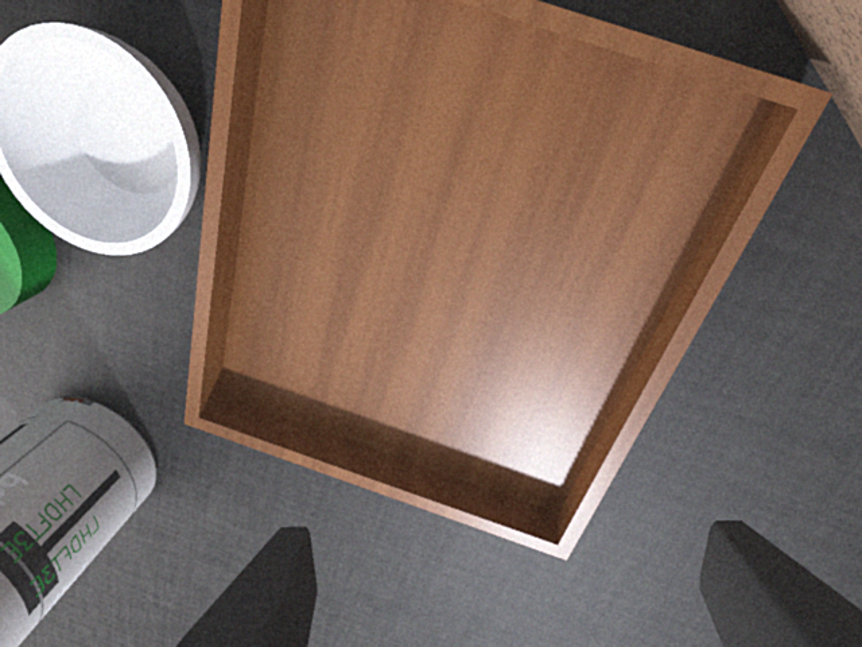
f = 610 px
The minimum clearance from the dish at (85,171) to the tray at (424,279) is 0.005 metres.
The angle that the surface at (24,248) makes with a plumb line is 0°.
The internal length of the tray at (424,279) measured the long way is 0.173 metres.
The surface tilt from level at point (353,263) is 0°.
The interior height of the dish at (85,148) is 0.023 metres.
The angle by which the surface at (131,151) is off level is 0°.
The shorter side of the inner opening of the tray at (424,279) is 0.154 metres.
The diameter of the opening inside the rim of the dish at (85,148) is 0.066 metres.
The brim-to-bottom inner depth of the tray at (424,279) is 0.018 metres.
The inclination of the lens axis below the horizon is 61°.
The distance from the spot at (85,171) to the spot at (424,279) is 0.135 metres.
